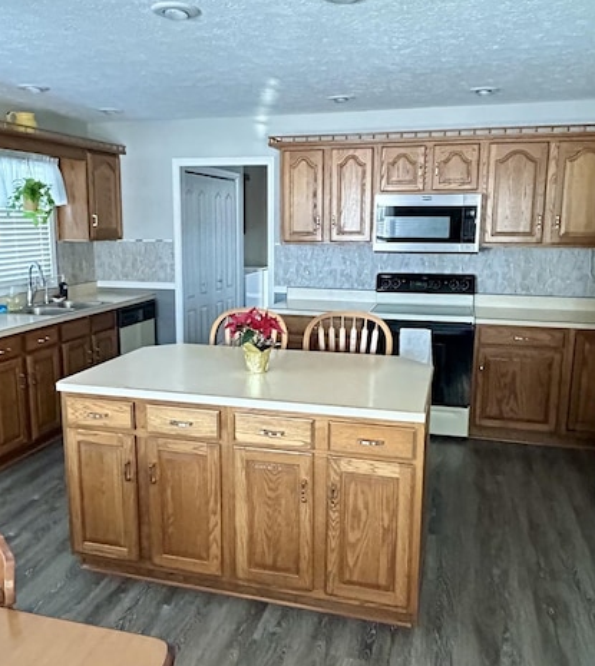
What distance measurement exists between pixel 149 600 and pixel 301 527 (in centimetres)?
75

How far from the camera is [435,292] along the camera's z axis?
4922 mm

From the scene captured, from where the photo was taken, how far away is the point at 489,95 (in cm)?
423

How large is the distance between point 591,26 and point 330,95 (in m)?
1.94

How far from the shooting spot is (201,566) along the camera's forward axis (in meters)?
2.63

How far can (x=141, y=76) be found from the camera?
3838mm

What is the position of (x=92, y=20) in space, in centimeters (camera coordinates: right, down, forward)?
(-90, -137, 282)

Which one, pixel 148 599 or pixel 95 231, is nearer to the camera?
pixel 148 599

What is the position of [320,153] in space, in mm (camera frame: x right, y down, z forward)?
(185, -1385, 4824)

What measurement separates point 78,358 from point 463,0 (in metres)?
3.55

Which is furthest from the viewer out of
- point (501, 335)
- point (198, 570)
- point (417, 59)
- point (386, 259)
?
point (386, 259)

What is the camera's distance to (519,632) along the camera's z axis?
237 centimetres

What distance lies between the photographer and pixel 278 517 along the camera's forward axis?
8.14 feet

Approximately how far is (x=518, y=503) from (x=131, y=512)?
84.6 inches

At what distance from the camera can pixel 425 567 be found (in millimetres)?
2826

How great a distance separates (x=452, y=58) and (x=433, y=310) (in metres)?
1.90

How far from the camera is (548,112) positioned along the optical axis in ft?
14.8

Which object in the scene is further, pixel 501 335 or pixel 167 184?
pixel 167 184

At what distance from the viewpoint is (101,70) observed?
371cm

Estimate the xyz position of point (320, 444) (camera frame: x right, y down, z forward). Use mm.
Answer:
(91, 429, 2364)

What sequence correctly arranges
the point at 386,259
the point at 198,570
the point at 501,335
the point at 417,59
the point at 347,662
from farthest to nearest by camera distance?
1. the point at 386,259
2. the point at 501,335
3. the point at 417,59
4. the point at 198,570
5. the point at 347,662

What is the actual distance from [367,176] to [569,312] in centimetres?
187

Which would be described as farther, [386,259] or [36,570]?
[386,259]
